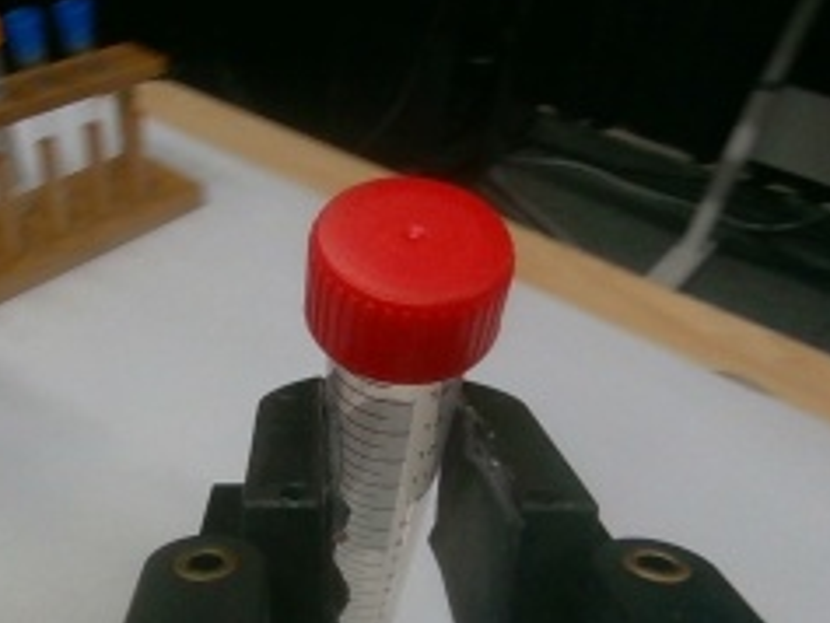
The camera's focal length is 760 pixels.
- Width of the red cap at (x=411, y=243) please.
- approx. 1.7 cm
